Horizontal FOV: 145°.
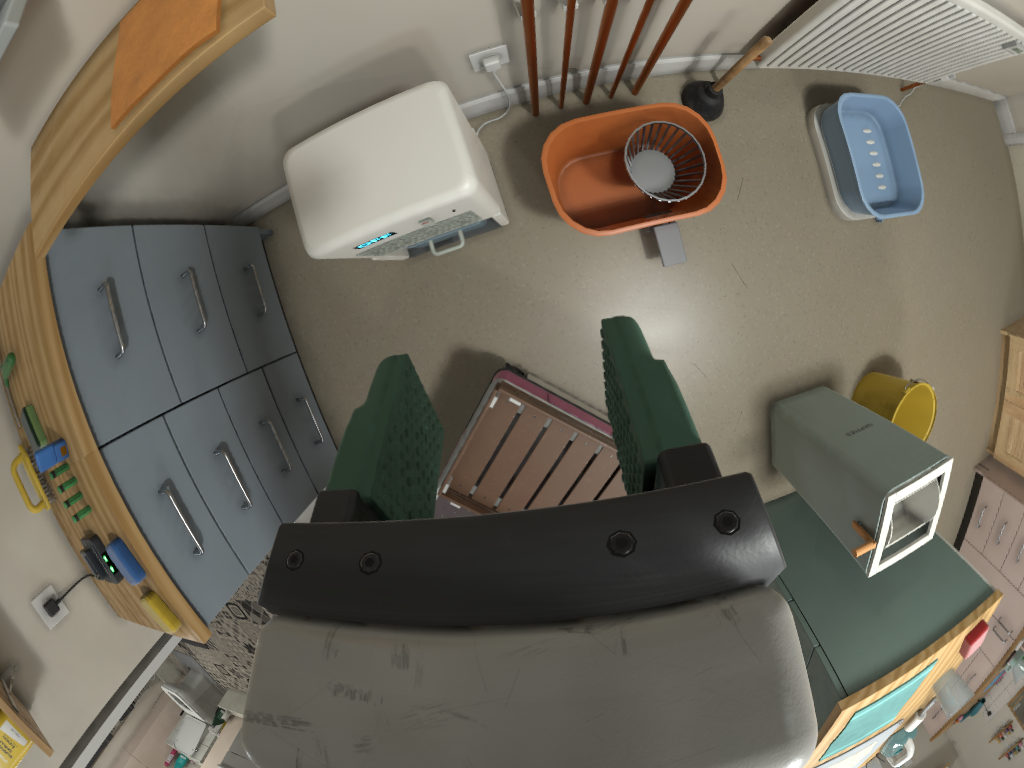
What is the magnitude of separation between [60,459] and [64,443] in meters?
0.031

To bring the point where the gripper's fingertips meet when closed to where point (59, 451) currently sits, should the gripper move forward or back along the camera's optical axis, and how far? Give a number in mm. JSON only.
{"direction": "forward", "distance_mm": 246}

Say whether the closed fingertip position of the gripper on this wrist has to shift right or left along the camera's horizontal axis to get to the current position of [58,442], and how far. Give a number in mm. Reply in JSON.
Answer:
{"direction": "left", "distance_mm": 792}

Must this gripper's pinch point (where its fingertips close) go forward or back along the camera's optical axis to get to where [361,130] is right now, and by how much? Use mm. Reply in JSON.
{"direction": "forward", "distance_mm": 398}

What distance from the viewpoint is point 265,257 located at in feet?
3.386

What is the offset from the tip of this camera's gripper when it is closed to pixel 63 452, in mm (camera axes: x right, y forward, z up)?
(-792, 255, -122)

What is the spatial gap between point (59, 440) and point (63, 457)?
3.1cm

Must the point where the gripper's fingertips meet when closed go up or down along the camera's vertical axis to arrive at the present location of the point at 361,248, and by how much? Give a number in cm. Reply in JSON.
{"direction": "up", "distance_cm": 24.7}

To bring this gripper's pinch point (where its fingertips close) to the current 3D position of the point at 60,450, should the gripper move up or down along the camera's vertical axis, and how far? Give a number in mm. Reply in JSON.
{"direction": "down", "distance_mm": 118}

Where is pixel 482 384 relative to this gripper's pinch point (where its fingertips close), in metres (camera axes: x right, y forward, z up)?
(-0.089, 1.077, -0.002)

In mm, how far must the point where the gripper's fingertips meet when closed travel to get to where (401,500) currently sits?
54

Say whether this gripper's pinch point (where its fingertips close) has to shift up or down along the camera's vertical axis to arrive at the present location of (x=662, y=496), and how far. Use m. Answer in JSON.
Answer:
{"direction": "down", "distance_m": 0.020}

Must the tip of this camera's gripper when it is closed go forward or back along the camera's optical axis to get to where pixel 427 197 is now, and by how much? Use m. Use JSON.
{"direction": "forward", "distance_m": 0.428}

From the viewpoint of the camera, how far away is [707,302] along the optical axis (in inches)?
42.56

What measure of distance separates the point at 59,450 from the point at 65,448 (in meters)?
0.015

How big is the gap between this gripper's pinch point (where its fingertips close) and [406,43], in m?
0.772

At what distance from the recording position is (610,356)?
0.107 metres

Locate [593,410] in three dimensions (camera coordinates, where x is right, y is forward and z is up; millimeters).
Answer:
(229, 1118, -74)

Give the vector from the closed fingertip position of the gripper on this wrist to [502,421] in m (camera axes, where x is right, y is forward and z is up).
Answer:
(-0.023, 0.820, -0.089)

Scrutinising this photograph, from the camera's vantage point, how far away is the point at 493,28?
56.5 cm
